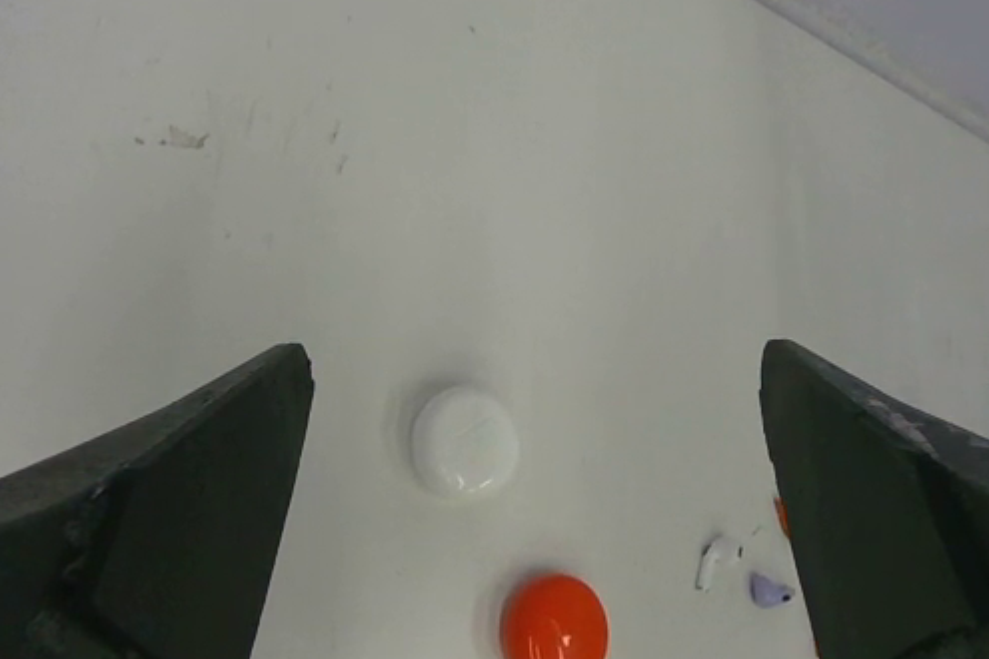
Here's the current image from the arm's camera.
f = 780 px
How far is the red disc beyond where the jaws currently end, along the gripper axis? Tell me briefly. 1.1 cm more.
